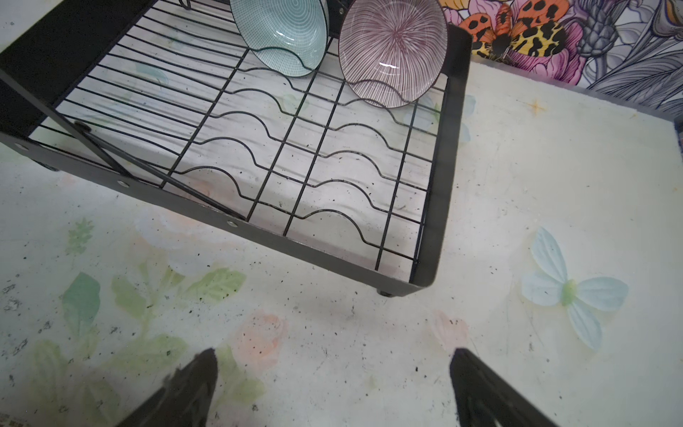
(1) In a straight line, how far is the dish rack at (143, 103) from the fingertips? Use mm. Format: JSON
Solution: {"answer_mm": 348}
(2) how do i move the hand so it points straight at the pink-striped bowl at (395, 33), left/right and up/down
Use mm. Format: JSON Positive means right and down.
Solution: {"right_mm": 74, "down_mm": -150}
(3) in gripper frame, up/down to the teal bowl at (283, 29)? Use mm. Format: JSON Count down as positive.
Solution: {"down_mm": -158}
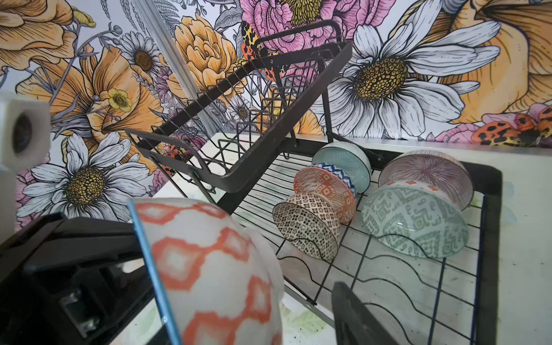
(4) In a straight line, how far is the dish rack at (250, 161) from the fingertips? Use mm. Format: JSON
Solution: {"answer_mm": 93}
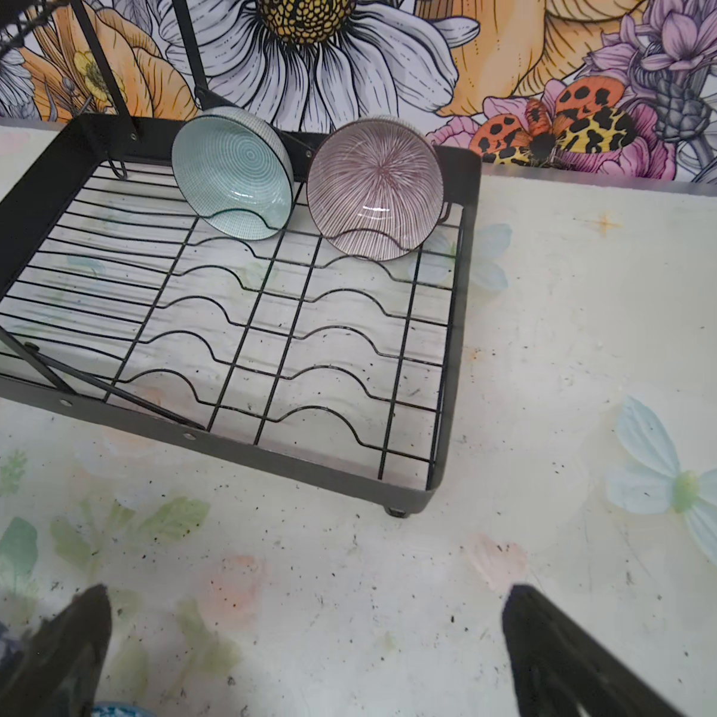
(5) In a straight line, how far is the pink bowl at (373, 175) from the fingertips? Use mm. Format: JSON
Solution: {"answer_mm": 354}
